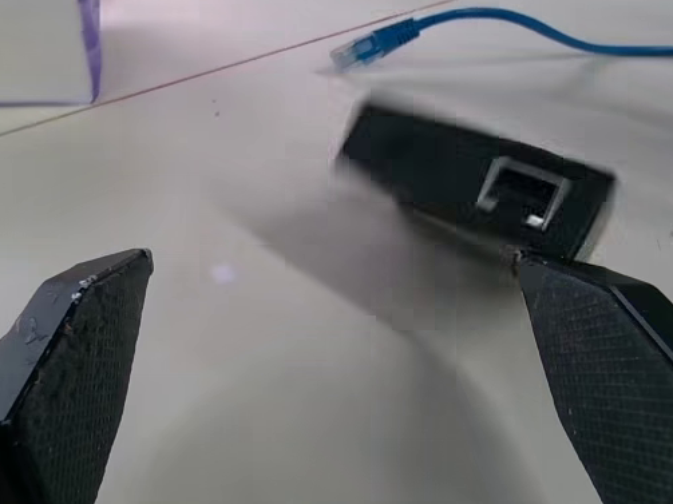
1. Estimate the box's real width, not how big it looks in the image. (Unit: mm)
approximately 21 millimeters
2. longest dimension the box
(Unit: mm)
approximately 53 millimeters
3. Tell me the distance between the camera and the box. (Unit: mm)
approximately 109 millimeters
